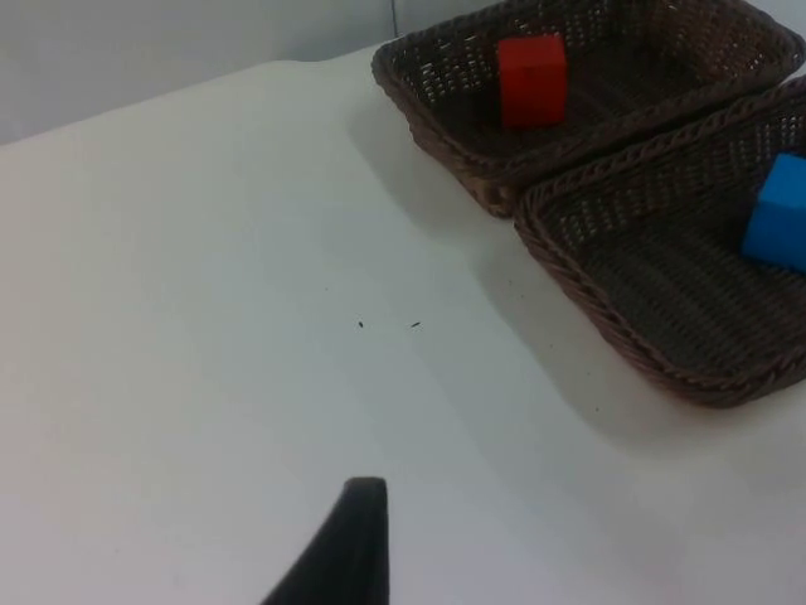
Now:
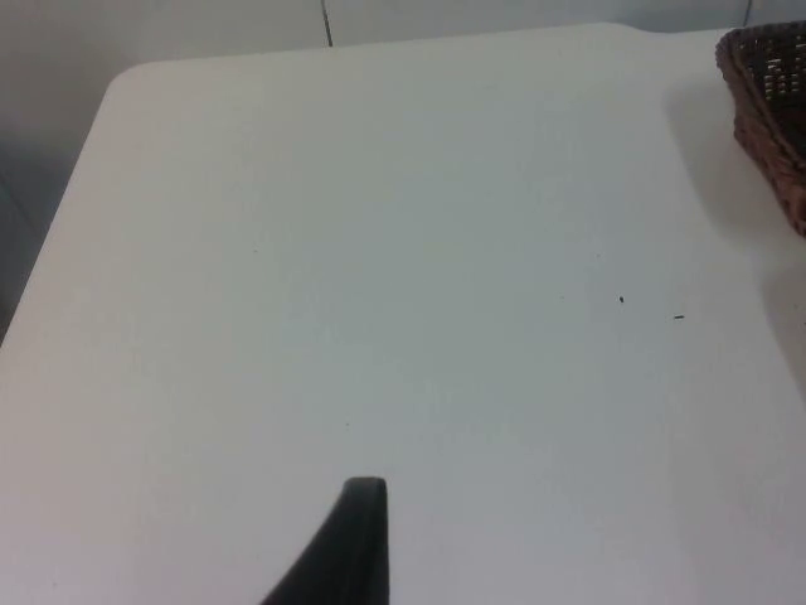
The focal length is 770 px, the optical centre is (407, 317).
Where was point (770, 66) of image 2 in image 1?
[424, 71]
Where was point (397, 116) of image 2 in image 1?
[80, 203]
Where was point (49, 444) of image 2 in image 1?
out of view
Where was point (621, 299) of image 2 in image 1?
[360, 324]
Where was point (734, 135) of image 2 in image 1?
[415, 142]
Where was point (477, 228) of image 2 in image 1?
[200, 296]
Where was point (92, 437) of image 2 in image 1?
out of view
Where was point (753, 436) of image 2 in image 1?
[509, 414]
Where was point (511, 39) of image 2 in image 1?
[180, 97]
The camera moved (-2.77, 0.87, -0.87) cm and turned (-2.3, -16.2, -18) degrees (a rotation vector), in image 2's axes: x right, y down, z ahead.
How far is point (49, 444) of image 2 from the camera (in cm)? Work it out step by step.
Match in image 1: out of view, so can't triangulate
Depth by eye ≈ 47.8 cm
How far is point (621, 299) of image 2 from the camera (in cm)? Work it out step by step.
Match in image 1: (360, 324)
Lens distortion: small
Without the rotation = (360, 324) rotated by (2.3, 16.2, 18) degrees = (582, 313)
Shift in x = 582 - 621 = -39 px
Pixels from centre = 582 - 407 = 175 px
Depth = (focal length · move right - pixels from centre · move ahead) / shift = (770 · (-2.77) - 175 · (-0.87)) / (-39) = (-2132.9 - (-152.25)) / (-39) = -1980.65 / (-39) = 50.8 cm
